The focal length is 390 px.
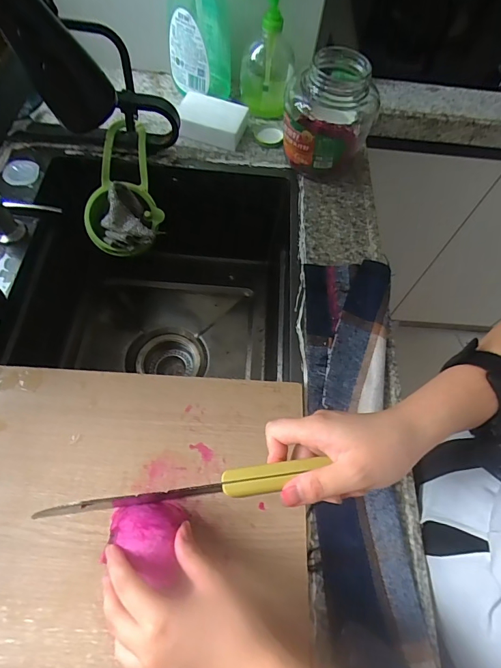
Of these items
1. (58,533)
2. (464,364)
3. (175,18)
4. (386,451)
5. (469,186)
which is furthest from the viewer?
(469,186)

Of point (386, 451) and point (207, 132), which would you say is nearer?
point (386, 451)

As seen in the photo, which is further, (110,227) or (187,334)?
(187,334)

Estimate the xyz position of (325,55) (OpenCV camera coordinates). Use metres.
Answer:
(0.100, -0.369, 0.521)

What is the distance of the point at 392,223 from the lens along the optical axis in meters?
1.022

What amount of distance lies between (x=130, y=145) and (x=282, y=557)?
22.97 inches

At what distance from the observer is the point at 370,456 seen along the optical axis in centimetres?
26.6

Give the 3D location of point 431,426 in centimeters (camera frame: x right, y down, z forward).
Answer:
(12.9, 6.6, 27.8)

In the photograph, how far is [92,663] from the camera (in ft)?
1.031

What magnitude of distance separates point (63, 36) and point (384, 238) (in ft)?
3.178

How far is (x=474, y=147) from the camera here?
2.531 ft

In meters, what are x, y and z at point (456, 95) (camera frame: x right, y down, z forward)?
(0.401, -0.463, 0.763)

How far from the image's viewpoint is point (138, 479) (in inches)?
14.95

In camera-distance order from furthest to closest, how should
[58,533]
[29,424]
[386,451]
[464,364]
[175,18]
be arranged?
[175,18], [29,424], [58,533], [464,364], [386,451]

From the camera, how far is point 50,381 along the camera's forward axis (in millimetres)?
416

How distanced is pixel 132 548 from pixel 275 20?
0.668m

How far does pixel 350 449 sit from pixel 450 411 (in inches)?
3.16

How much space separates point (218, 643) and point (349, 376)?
28.0cm

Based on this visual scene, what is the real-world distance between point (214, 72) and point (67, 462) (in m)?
0.637

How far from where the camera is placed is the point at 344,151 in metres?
0.545

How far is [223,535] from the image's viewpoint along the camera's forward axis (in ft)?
1.182

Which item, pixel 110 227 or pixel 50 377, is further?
pixel 110 227

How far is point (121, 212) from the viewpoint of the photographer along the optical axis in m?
0.578
